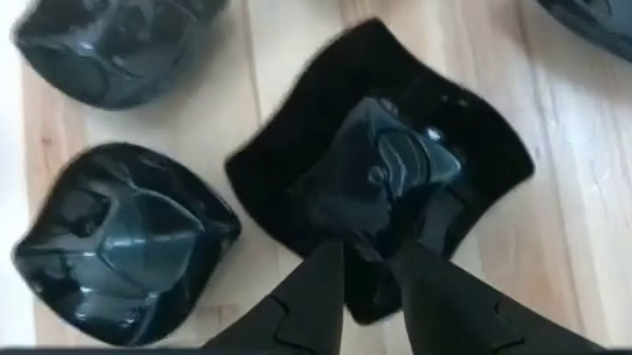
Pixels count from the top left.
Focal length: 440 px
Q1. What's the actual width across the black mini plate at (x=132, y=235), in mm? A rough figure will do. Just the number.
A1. 82

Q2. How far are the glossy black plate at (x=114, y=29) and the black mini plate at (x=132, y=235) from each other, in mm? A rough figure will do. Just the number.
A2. 96

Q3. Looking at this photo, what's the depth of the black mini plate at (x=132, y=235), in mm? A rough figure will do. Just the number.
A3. 197

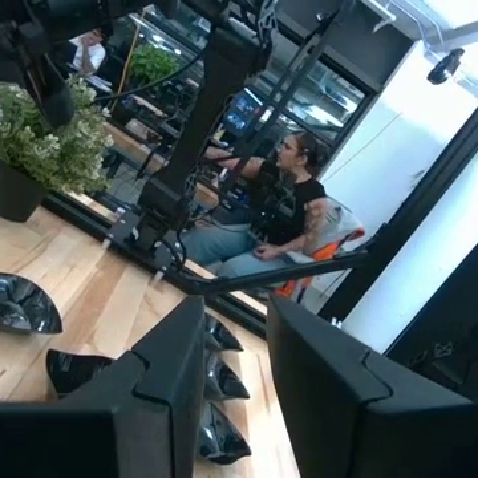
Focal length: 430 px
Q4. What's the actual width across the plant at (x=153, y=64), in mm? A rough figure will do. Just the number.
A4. 207

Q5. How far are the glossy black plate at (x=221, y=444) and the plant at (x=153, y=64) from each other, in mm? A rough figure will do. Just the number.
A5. 1896

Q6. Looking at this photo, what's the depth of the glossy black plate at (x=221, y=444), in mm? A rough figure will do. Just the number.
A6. 423

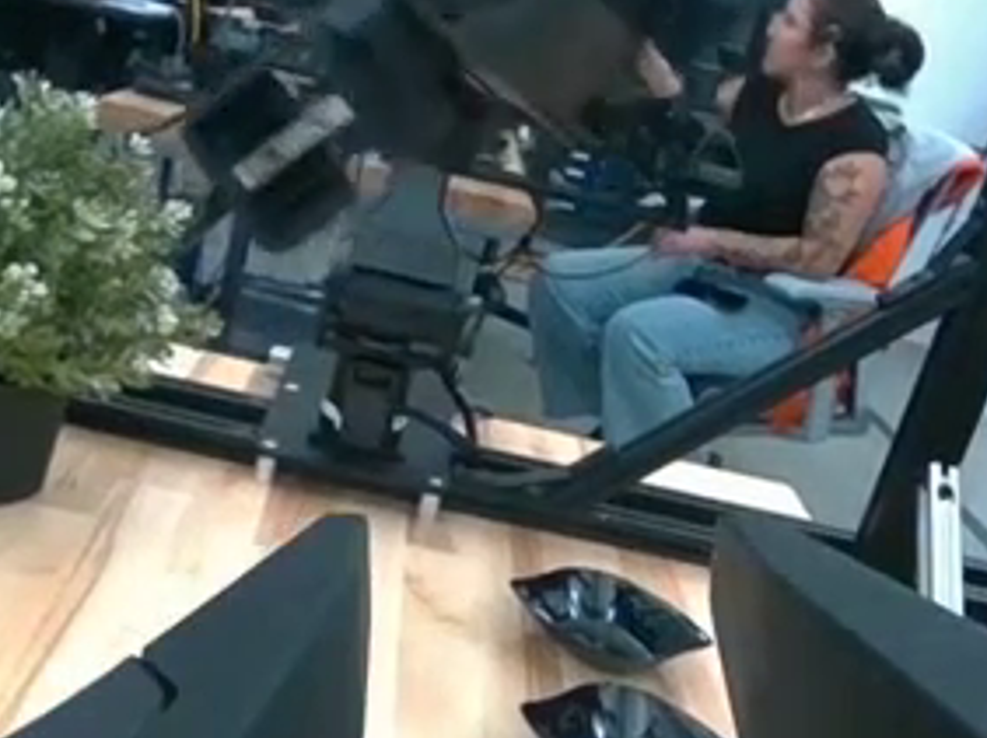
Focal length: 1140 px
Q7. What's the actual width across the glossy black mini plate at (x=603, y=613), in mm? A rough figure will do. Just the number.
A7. 51

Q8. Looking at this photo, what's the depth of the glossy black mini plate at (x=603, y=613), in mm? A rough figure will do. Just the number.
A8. 608

